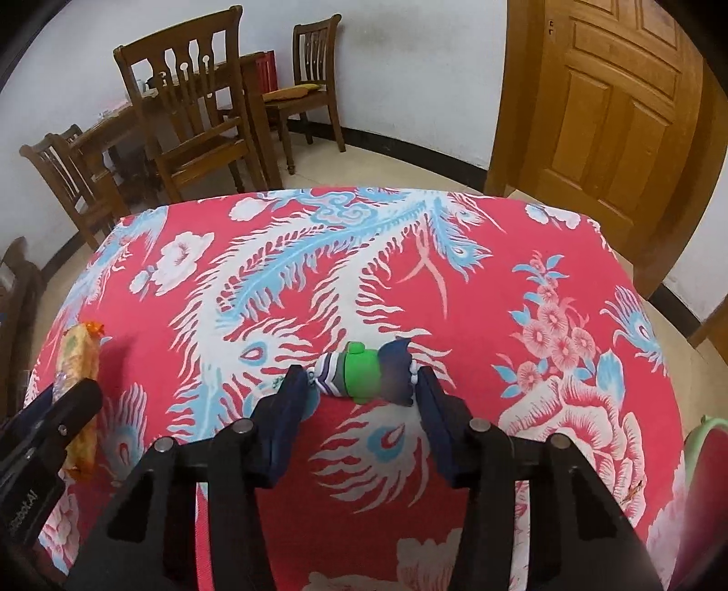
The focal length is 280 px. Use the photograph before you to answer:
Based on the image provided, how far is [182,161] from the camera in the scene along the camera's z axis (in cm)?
75.1

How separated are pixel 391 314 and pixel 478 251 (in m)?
0.084

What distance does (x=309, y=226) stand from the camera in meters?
0.207

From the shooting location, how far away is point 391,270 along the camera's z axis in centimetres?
17.4

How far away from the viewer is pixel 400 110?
1239 mm

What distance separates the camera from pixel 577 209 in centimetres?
102.2

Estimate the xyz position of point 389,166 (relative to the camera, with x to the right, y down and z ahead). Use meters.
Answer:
(0.153, -0.752, 1.427)

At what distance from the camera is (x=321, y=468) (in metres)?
0.105

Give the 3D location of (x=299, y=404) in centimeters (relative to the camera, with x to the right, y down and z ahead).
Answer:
(-2.4, 4.0, 10.1)

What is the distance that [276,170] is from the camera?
121.6 cm

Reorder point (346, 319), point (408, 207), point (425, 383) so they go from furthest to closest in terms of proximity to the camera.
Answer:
point (408, 207) → point (346, 319) → point (425, 383)

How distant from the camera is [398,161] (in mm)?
1463

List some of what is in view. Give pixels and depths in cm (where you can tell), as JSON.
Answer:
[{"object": "snack packet", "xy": [78, 364]}, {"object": "green wrapper", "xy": [364, 375], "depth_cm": 11.5}]

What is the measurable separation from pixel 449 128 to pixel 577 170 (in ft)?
2.202

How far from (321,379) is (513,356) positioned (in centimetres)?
9.9

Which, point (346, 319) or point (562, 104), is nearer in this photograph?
point (346, 319)

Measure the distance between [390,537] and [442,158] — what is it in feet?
4.953

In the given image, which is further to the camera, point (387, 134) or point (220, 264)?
point (387, 134)
